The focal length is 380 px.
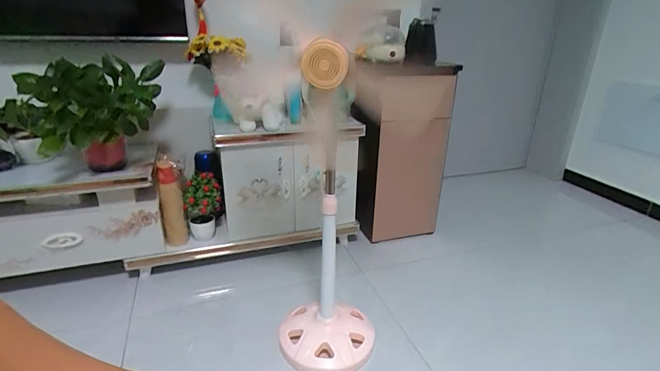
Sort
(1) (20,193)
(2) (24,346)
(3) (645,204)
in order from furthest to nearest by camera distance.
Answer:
(3) (645,204), (1) (20,193), (2) (24,346)

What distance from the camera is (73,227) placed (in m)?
1.247

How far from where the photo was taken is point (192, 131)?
4.747 ft

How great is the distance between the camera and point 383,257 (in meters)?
1.598

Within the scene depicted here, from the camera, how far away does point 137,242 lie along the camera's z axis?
4.237 ft

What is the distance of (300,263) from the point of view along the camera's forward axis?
1462 millimetres

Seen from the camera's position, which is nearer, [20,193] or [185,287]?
[20,193]

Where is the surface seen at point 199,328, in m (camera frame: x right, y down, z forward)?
(-0.482, 0.528, 1.411)

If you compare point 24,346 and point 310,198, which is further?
point 310,198

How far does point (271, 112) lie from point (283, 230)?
18.20 inches

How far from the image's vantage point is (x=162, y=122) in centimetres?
147.0

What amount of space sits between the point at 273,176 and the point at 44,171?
72.6 cm

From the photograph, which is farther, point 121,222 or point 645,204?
point 645,204

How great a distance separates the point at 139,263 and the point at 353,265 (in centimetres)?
77.2

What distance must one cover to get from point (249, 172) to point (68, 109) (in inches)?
21.60

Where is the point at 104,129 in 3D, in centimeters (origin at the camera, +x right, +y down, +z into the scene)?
(-61.8, -15.4, 104.9)

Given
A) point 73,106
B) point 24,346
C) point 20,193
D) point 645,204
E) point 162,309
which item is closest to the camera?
point 24,346

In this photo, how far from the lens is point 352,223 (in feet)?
5.135

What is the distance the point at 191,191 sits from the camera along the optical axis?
1.316 metres

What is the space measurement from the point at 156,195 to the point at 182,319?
47.7cm

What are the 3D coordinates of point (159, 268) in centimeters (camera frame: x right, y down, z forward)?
(-63.2, 30.8, 141.7)

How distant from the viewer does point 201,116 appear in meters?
1.420

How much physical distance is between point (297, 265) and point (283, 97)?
2.066 feet
